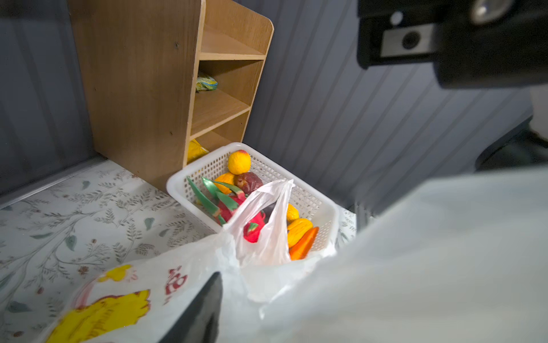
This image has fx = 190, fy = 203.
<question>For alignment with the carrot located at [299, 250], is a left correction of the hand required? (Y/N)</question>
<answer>N.</answer>
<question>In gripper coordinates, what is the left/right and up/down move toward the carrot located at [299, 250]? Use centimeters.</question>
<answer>6.3 cm right, 26.1 cm down.</answer>
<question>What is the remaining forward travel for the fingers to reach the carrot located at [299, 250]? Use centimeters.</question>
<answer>25.6 cm forward.</answer>
